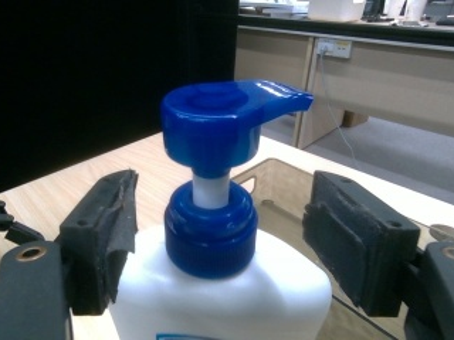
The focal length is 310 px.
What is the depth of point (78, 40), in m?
1.223
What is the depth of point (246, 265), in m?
0.120
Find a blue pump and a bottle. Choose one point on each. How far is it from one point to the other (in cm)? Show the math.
Blue pump: at (213, 112), depth ≈ 8.6 cm
Bottle: at (217, 282), depth ≈ 11.8 cm
Gap in the image plane ≈ 6.0 cm
Depth gap = 11.8 − 8.6 = 3.2 cm
Distance = √(gap in the image plane² + depth gap²) = √(6.0² + 3.2²) = 6.8 cm
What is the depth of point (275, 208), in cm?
46.7
